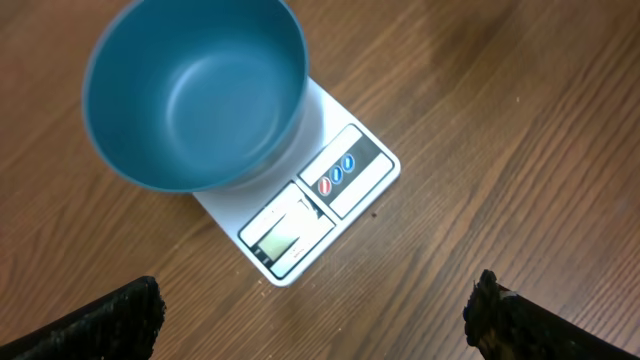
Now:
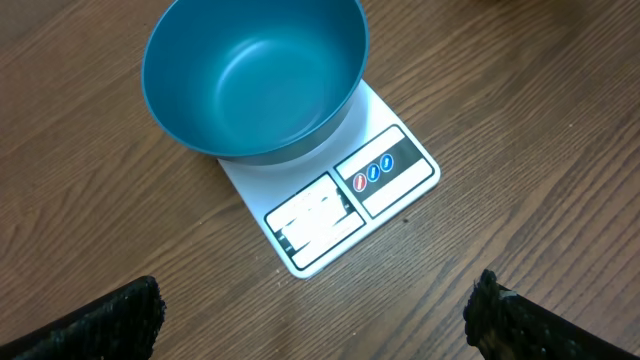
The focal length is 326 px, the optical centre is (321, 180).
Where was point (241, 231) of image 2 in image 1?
[218, 249]
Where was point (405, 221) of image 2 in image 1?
[373, 216]
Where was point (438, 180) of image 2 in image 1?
[400, 171]
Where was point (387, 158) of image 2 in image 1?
[348, 158]
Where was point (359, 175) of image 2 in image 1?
[323, 179]
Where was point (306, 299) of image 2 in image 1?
[290, 304]
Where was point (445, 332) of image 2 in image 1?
[422, 314]
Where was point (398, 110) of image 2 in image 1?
[353, 106]
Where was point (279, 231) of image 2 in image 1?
[254, 245]
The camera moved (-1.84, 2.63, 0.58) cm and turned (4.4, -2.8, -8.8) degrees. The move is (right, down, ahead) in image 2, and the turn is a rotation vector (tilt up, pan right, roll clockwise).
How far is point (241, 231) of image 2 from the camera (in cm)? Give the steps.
Same point in image 1: (218, 249)
Lens distortion: small
Without the rotation = (218, 249) rotated by (-4.4, 2.8, 8.8) degrees = (222, 259)
Shift in y = 259 - 231 = 28 px
Pixels from centre = 259 - 180 = 79 px
Depth = (focal length * move down - pixels from centre * move ahead) / shift = (326 * 2.63 - 79 * 0.58) / 28 = (857.38 - 45.82) / 28 = 811.56 / 28 = 29.0 cm
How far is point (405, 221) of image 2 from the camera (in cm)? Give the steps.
Same point in image 1: (373, 216)
Lens distortion: small
Without the rotation = (373, 216) rotated by (-4.4, 2.8, 8.8) degrees = (382, 251)
Shift in y = 251 - 221 = 30 px
Pixels from centre = 251 - 180 = 71 px
Depth = (focal length * move down - pixels from centre * move ahead) / shift = (326 * 2.63 - 71 * 0.58) / 30 = (857.38 - 41.18) / 30 = 816.2 / 30 = 27.2 cm
